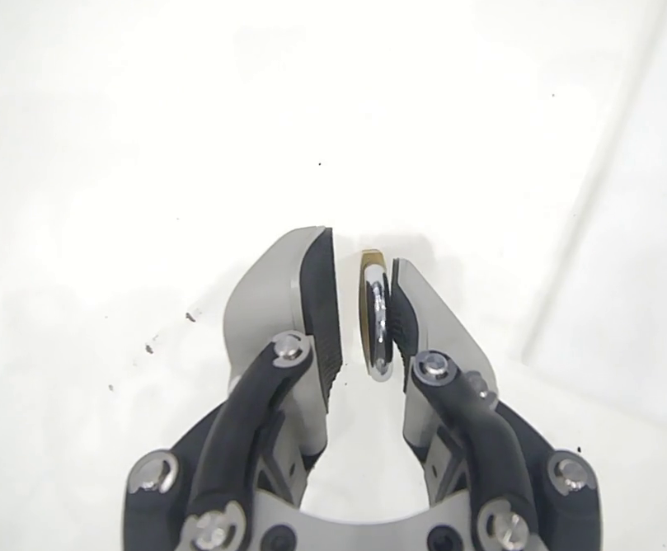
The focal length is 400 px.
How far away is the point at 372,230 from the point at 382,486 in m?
0.119

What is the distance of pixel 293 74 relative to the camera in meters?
0.167

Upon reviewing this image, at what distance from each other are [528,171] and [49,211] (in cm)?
21.1

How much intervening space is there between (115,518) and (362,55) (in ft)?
0.797

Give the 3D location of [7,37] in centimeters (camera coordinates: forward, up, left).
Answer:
(17.3, 10.4, 14.3)

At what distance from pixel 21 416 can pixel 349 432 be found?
0.508 ft

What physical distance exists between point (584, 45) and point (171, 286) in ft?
0.687

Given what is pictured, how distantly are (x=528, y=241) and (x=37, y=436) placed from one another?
0.244 meters

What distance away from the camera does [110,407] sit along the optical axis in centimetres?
18.7

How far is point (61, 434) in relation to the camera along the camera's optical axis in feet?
0.625

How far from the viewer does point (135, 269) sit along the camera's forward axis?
7.08 inches

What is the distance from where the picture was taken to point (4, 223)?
182 millimetres

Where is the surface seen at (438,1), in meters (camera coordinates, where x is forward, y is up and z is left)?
(0.160, 0.117, -0.044)

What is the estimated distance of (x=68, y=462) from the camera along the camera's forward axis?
19.2 centimetres

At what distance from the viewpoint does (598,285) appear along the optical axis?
0.542ft

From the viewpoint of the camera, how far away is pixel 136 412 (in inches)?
7.36

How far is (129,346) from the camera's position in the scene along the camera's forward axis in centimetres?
18.4

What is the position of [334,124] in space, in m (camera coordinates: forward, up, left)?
(0.168, 0.064, 0.000)
